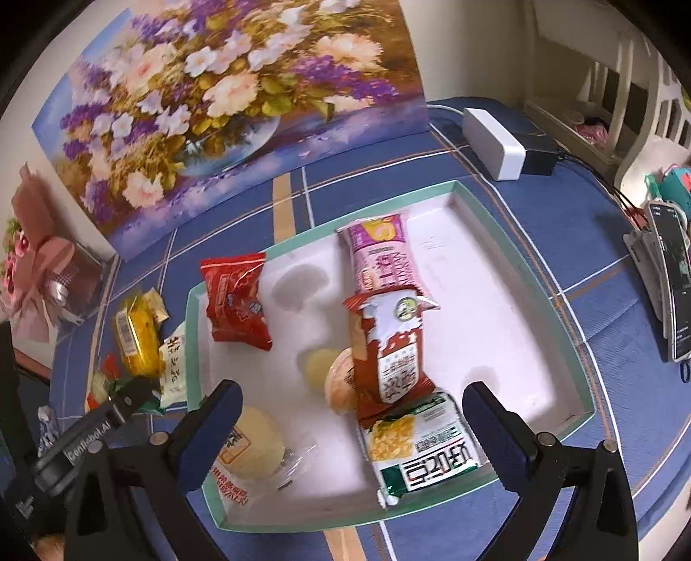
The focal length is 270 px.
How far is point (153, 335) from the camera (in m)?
0.236
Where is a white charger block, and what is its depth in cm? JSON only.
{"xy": [502, 154], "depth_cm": 21.2}
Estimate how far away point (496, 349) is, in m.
0.174
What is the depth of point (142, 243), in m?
0.367
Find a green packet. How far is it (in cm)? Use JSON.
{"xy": [418, 446], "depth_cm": 13.7}
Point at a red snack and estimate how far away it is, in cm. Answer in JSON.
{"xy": [389, 376], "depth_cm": 14.9}
